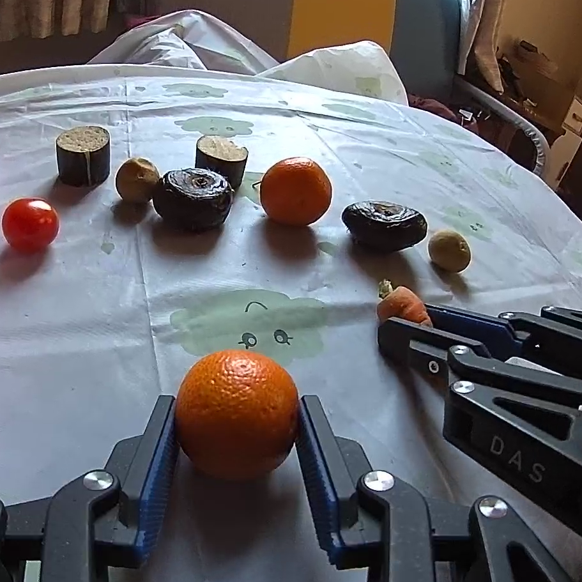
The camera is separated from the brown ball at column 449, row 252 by 21.3 cm.
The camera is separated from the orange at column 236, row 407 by 10.3 cm.
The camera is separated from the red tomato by 16.4 cm.
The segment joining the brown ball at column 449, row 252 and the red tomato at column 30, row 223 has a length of 23.2 cm.
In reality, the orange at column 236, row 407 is 3.5 cm wide.
